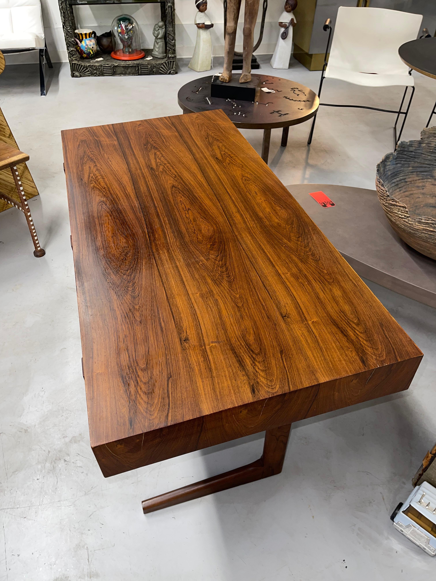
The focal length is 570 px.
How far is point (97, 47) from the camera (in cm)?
453.2
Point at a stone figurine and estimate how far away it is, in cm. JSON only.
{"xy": [158, 40], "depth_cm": 443.2}
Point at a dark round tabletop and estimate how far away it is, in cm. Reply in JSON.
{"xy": [256, 111], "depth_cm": 286.9}
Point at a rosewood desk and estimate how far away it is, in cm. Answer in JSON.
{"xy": [210, 301], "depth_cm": 158.6}
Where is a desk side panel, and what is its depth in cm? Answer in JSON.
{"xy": [253, 419], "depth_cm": 143.4}
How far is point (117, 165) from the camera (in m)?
2.07
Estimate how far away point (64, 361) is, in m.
2.15
